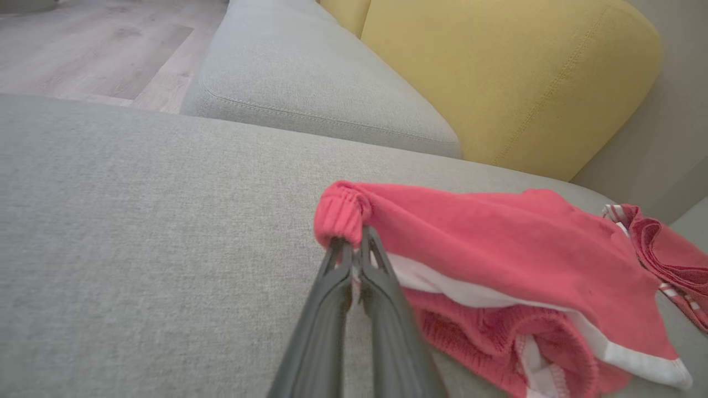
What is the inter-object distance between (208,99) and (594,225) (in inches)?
20.01

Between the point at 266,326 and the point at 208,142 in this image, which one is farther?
the point at 208,142

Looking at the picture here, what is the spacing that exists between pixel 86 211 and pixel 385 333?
0.182 metres

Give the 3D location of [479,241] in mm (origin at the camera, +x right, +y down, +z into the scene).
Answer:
(68, 17, 147)

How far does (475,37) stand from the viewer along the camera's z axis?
650 millimetres

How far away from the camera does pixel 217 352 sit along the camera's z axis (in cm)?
11.7

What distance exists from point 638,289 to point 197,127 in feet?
1.298

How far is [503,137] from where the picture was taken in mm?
577

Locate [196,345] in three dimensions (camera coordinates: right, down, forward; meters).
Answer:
(-0.069, 0.059, 0.116)

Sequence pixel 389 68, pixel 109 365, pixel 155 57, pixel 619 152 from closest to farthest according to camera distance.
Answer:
1. pixel 109 365
2. pixel 619 152
3. pixel 389 68
4. pixel 155 57

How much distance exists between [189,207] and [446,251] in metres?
0.156

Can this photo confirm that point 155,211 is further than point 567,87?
No

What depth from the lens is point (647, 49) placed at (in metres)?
0.475

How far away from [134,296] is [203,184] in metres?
0.090

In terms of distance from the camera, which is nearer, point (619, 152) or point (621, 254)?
point (621, 254)

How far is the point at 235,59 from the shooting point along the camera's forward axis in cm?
48.3

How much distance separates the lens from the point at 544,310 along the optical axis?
5.17 inches

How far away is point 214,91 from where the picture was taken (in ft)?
1.357

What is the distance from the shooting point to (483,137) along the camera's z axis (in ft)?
2.007

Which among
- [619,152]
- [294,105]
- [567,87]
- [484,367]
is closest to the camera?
[484,367]

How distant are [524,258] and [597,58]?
54.5cm

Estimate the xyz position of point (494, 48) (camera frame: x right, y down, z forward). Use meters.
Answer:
(0.316, -0.367, 0.597)

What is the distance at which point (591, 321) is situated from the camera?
0.141 metres
